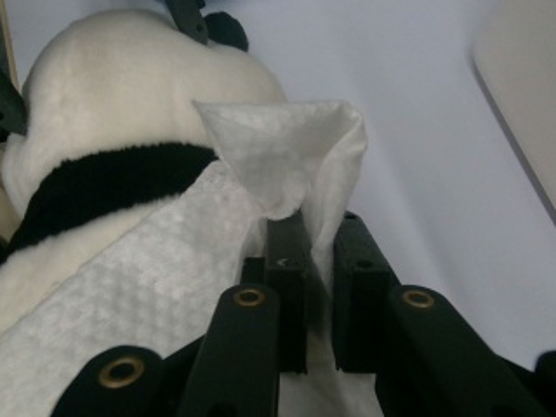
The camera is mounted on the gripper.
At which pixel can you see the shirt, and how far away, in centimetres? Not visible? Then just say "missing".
missing
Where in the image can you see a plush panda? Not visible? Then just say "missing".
(113, 183)
